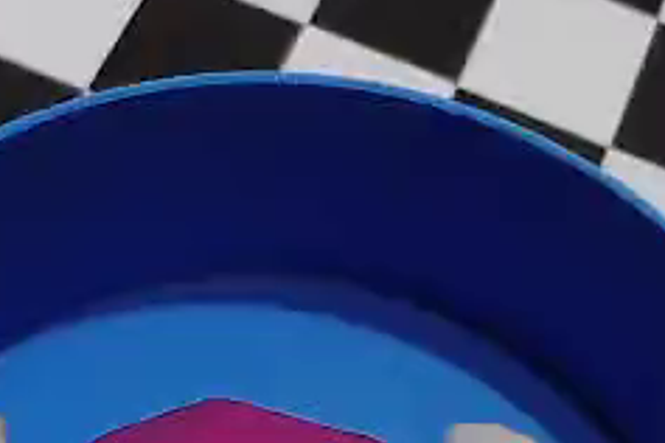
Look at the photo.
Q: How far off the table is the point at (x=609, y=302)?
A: 0.9 inches
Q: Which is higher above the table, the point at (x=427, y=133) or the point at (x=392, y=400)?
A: the point at (x=427, y=133)
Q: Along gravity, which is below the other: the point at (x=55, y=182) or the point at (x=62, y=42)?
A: the point at (x=62, y=42)
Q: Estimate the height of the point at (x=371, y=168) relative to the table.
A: 1.0 inches
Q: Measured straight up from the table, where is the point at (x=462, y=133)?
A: 1.4 inches
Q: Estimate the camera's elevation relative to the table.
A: 6.2 inches
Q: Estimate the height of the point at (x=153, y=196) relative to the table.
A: 0.8 inches
